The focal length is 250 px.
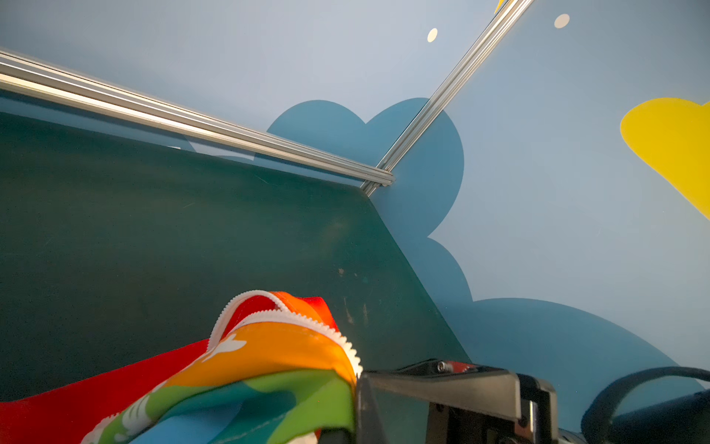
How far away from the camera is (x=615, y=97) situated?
0.482 meters

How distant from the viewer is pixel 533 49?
0.558 metres

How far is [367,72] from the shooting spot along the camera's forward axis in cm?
52.5

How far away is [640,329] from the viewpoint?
0.484 meters

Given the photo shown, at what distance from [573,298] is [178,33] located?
84.0cm

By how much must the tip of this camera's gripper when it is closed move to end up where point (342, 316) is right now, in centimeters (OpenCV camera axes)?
(-1.2, 7.3, 36.6)

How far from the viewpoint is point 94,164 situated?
0.342m

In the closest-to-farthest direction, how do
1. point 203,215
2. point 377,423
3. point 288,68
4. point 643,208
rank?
point 377,423
point 203,215
point 288,68
point 643,208

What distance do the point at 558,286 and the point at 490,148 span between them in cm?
34.1

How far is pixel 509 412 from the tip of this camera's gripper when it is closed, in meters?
0.085

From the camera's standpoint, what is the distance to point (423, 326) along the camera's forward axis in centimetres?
60.1

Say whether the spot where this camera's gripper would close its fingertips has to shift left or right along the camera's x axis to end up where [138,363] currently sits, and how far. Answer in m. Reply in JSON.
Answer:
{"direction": "left", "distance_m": 0.216}

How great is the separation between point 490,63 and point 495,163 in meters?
0.228

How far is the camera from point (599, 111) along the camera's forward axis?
0.498 metres

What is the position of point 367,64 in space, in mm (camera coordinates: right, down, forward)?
(36, -347, 510)

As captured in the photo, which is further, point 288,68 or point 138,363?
point 288,68

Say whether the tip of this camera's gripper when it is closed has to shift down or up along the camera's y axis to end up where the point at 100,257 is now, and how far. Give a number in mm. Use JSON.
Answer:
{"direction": "up", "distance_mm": 39}

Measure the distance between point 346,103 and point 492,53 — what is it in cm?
38.8

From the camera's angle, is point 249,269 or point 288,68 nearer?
point 249,269

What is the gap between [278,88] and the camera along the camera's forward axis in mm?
461

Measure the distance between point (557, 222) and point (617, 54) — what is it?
30.8 centimetres

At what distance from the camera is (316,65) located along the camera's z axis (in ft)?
1.513

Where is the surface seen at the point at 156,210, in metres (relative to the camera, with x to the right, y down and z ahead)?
(-0.279, -0.048, 0.359)

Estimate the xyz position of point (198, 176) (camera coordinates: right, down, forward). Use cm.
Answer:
(-26.8, -11.3, 44.0)

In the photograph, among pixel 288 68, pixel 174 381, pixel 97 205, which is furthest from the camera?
pixel 288 68

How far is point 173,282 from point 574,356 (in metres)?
0.785

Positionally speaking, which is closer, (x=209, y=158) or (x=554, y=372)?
(x=209, y=158)
